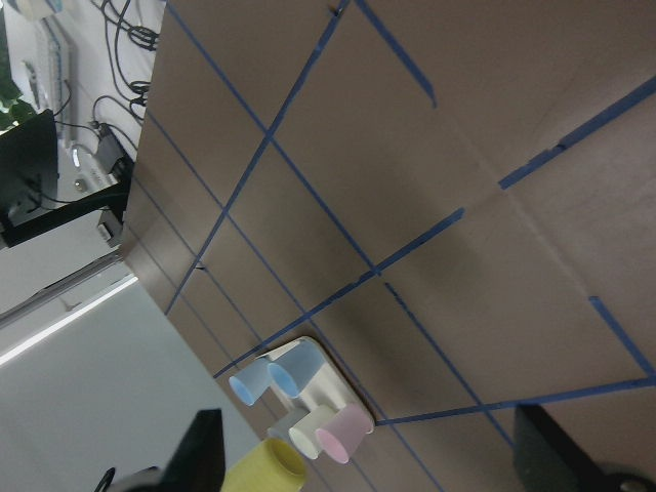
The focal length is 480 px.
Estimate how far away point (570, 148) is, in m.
0.37
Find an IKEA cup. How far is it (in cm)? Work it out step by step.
Position in the image: (340, 436)
Endpoints: (332, 419), (358, 445)
Apparent size = √((358 − 332)² + (445 − 419)²) = 37 px
Actual size ≈ 4.8 cm
Depth = focal length × actual size ÷ apparent size = 480 × 4.8 ÷ 37 = 62.3 cm
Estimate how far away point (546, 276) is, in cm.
42.4
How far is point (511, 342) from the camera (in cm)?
46.9
